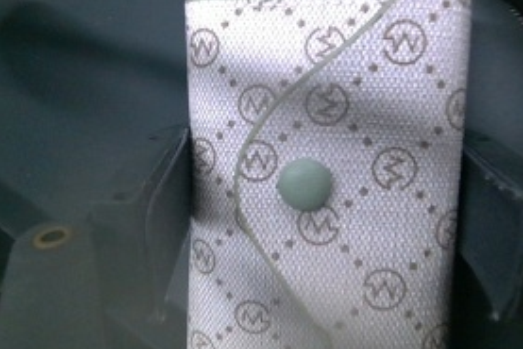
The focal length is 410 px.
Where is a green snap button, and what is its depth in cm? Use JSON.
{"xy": [304, 185], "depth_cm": 8.0}
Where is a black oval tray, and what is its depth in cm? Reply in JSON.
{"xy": [19, 80], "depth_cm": 17.8}
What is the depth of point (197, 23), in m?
0.085
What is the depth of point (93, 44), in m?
0.159
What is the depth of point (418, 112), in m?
0.077
